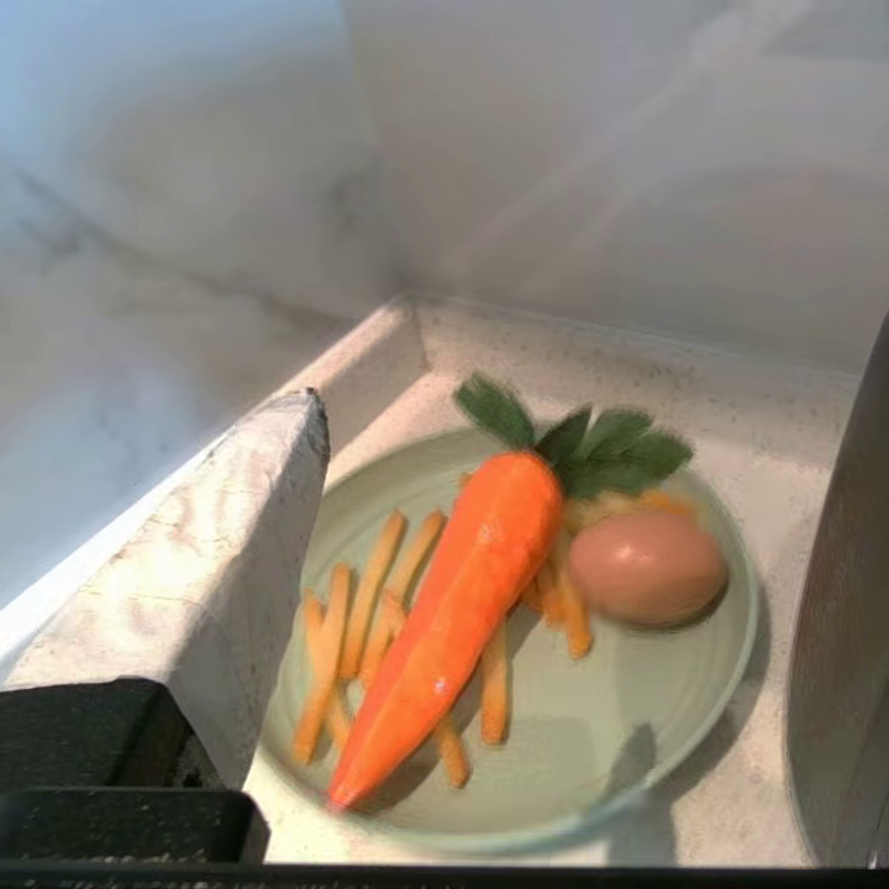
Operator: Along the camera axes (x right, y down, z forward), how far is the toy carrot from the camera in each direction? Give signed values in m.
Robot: 0.025, -0.003, 0.352
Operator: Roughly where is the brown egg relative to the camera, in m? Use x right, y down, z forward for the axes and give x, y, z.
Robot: 0.034, 0.039, 0.300
